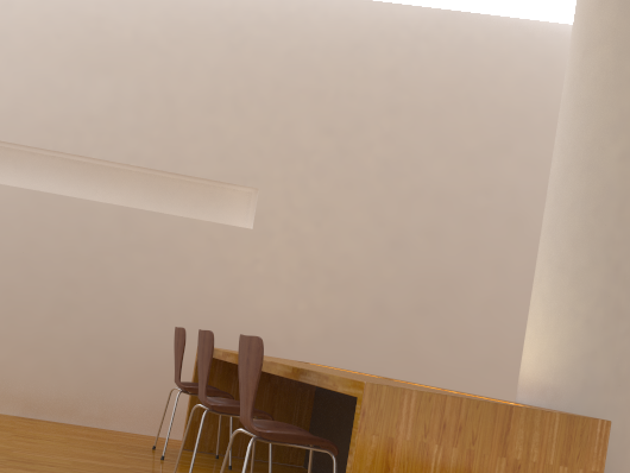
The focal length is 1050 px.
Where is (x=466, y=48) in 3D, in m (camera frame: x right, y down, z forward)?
(0.98, -1.22, 7.12)

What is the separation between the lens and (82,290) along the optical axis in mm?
6369

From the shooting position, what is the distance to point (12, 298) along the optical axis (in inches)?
246

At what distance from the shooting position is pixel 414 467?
3.01 m

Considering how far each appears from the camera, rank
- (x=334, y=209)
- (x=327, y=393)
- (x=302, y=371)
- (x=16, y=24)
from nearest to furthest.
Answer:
(x=302, y=371)
(x=327, y=393)
(x=16, y=24)
(x=334, y=209)

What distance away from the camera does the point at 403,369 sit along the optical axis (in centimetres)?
686

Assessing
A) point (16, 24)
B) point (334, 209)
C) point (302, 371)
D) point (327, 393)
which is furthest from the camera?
point (334, 209)

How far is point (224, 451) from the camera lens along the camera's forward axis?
19.7ft

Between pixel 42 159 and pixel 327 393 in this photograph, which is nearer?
pixel 327 393

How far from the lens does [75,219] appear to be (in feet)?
21.0

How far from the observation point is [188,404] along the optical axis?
6008 millimetres

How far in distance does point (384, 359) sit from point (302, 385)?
0.86 meters

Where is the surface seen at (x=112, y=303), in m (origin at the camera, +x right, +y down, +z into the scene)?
(-1.25, 0.41, 6.41)

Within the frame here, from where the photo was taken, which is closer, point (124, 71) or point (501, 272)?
point (124, 71)

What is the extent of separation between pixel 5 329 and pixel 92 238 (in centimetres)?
77

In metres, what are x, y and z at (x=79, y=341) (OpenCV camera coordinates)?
(-1.45, 0.64, 6.34)

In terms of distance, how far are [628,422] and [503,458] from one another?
0.79 meters

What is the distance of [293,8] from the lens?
6.84m

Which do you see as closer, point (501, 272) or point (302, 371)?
point (302, 371)

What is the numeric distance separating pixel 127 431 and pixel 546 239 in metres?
3.41

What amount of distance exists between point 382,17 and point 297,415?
8.69 ft

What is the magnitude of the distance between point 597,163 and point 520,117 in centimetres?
349

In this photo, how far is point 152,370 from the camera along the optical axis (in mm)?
6448
